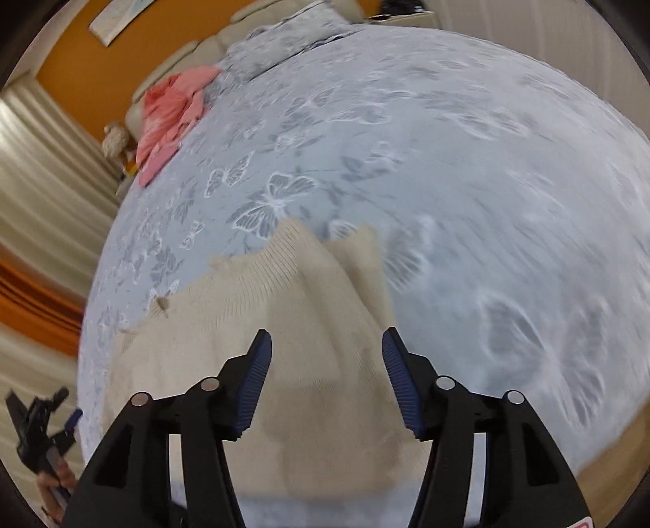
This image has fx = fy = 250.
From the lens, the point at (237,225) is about 13.8 in away.
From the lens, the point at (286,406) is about 6.6 in away.
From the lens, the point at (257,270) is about 9.5 in away.
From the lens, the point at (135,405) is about 2.3 in away.
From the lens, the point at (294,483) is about 5.5 in away.
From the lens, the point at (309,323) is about 7.6 in away.
